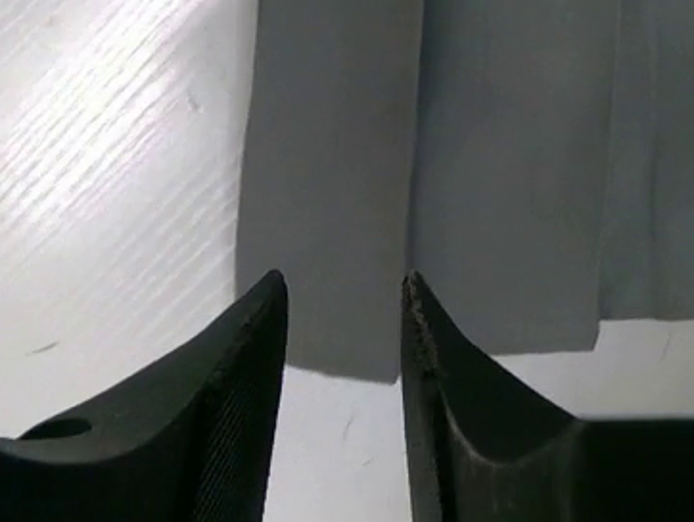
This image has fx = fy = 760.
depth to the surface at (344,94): 25.9 cm
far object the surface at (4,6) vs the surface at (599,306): The surface at (599,306)
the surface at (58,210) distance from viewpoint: 28.0 cm
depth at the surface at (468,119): 26.5 cm
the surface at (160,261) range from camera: 29.2 cm
